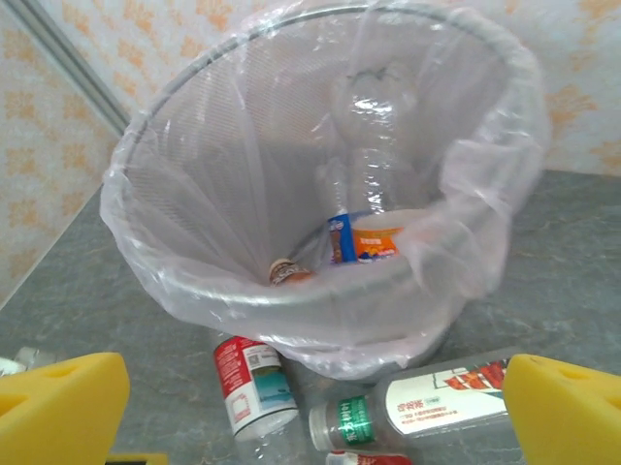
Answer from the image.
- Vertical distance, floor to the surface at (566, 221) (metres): 0.000
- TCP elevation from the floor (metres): 0.333
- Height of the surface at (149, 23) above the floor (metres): 0.210
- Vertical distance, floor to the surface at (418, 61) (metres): 0.246
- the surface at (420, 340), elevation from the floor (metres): 0.182
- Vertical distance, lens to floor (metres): 0.427
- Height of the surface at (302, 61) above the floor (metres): 0.245
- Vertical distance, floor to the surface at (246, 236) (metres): 0.128
